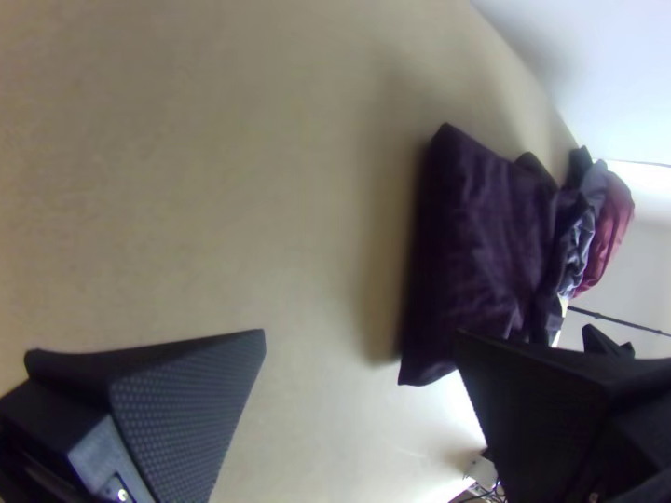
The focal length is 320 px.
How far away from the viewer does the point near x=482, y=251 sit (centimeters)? The point near x=482, y=251 sits about 24.7 centimetres away.
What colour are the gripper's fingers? The gripper's fingers are black.
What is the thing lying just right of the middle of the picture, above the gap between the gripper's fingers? A dark folded cloth
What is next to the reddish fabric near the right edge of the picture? Other dark and greyish crumpled fabric is next to it.
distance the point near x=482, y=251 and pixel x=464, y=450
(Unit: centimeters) Approximately 38.3 centimetres.
